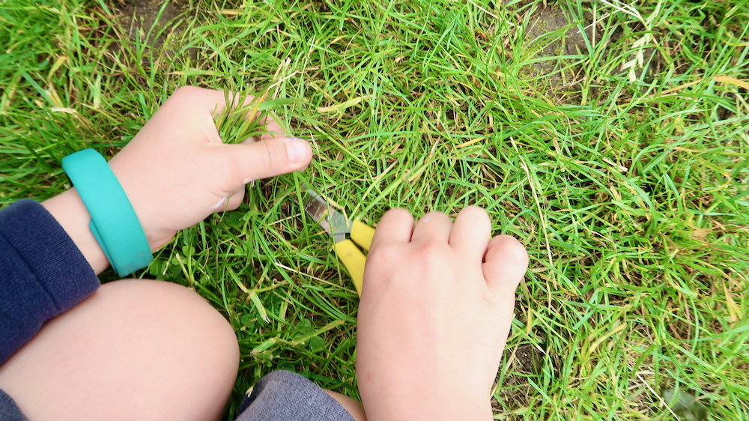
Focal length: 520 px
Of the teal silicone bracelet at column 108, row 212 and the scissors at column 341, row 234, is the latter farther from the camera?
yes
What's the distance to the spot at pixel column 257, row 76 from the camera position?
28.2 cm
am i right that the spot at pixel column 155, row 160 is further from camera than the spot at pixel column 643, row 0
no
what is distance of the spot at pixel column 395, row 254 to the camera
24.8 cm
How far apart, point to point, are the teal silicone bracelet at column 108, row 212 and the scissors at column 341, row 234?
10.9 cm
